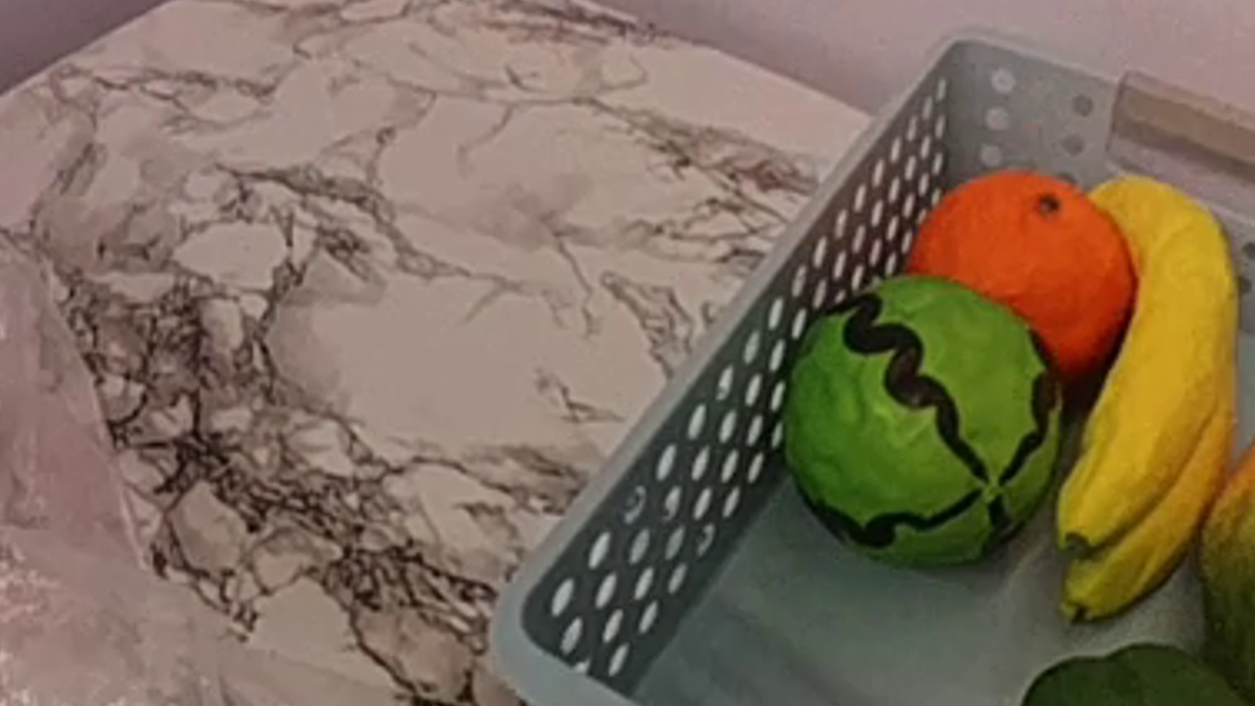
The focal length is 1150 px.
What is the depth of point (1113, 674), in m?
0.238
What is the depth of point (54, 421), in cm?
41.9
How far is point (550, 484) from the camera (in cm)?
36.4
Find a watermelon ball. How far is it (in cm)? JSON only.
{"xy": [923, 394], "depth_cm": 26.7}
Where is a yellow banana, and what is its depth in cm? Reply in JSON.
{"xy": [1173, 371], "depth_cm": 27.1}
